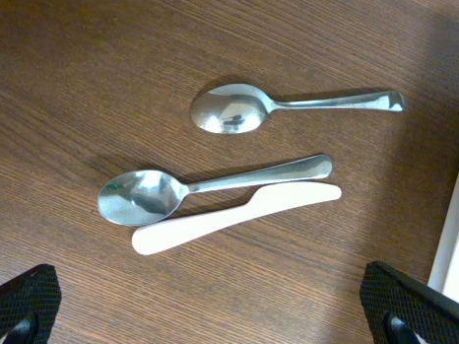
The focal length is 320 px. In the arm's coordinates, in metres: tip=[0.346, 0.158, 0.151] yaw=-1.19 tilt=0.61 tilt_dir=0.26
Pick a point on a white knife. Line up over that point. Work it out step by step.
White knife: at (160, 236)
Spot straight below the gripper: (195, 240)
Error right in the picture ≈ -0.028 m
Error up in the picture ≈ 0.004 m
Picture right, in the arm's axes = (cos(yaw), sin(yaw)) = (cos(-1.19), sin(-1.19)) = (0.372, -0.928)
Picture up, in the arm's axes = (-sin(yaw), cos(yaw)) = (0.928, 0.372)
Move = error right × picture right + error up × picture up = -0.028 × (0.372, -0.928) + 0.004 × (0.928, 0.372) = (-0.007, 0.027) m
New position = tip + move = (0.346, 0.158) + (-0.007, 0.027) = (0.339, 0.185) m
Length of the move = √((-0.007)² + 0.027²) = 0.028 m
Lined up before the move (within 0.02 m)? 0.028 ≥ 0.02, so no
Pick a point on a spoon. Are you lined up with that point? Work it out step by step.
Spoon: at (232, 108)
Spot straight below the gripper: (195, 240)
Error right in the picture ≈ 0.029 m
Error up in the picture ≈ 0.107 m
Picture right, in the arm's axes = (cos(yaw), sin(yaw)) = (cos(-1.19), sin(-1.19)) = (0.372, -0.928)
Picture up, in the arm's axes = (-sin(yaw), cos(yaw)) = (0.928, 0.372)
Move = error right × picture right + error up × picture up = 0.029 × (0.372, -0.928) + 0.107 × (0.928, 0.372) = (0.110, 0.013) m
New position = tip + move = (0.346, 0.158) + (0.110, 0.013) = (0.456, 0.171) m
Length of the move = √(0.110² + 0.013²) = 0.111 m
Lined up (within 0.02 m)? 0.111 ≥ 0.02, so no
